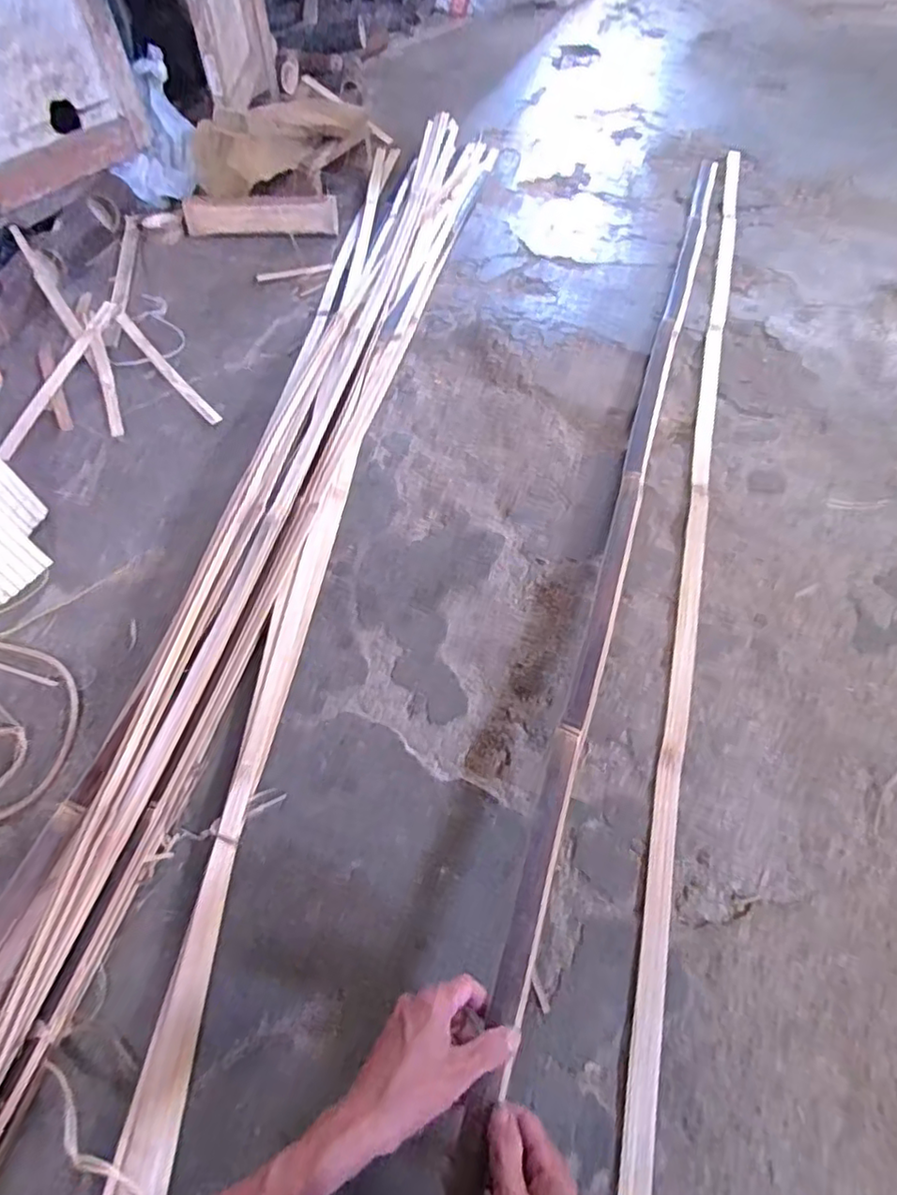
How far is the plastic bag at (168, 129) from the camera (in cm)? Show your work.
Opposite edges: (162, 53), (134, 195)
Real span ≈ 30.3 cm
Span in pixels = √((162 − 134)² + (195 − 53)²) = 145 px
Focal length ≈ 620 px
Distance from the camera = focal length × real span ÷ span in pixels = 620 × 30.3 ÷ 145 = 129.6 cm
